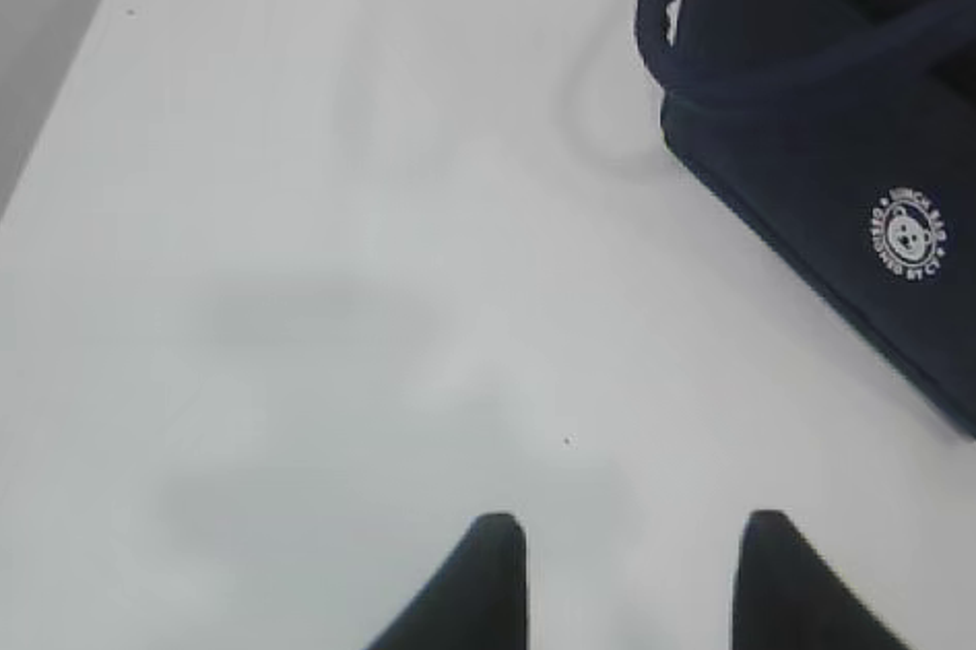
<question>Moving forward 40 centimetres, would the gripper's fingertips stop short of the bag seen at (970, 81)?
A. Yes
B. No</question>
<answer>B</answer>
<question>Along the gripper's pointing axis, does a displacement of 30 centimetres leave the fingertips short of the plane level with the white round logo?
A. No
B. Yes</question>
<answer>A</answer>
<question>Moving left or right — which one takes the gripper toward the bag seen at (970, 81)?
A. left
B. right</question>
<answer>B</answer>
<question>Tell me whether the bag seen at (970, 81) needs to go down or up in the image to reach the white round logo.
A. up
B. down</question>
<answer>B</answer>
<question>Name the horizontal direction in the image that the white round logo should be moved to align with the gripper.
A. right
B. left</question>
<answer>B</answer>
